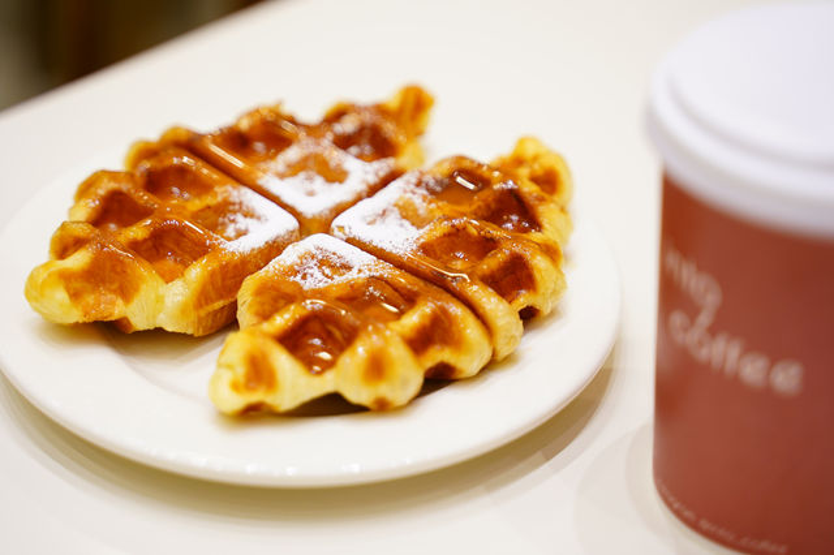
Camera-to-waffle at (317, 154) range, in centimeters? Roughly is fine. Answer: 48cm
